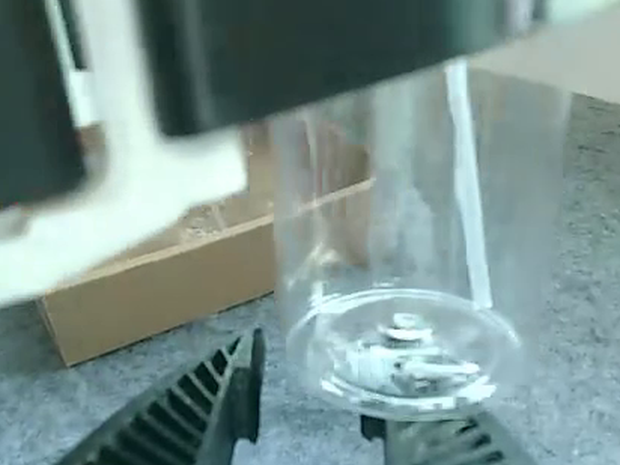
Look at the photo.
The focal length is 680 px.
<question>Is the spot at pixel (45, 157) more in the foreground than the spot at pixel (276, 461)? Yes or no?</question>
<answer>yes</answer>
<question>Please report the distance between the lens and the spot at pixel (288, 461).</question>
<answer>Maybe 234 mm.</answer>
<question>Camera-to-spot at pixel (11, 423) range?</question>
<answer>It's about 250 mm away.</answer>
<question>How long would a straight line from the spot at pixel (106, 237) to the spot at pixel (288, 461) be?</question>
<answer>About 196 mm, straight-line.</answer>
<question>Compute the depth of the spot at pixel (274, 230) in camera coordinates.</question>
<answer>Roughly 276 mm from the viewpoint.</answer>
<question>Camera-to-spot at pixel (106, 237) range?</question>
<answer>That's 54 mm.</answer>
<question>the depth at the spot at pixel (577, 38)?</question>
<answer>About 423 mm from the camera.</answer>
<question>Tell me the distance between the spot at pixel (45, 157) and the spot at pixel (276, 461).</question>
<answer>About 202 mm, straight-line.</answer>
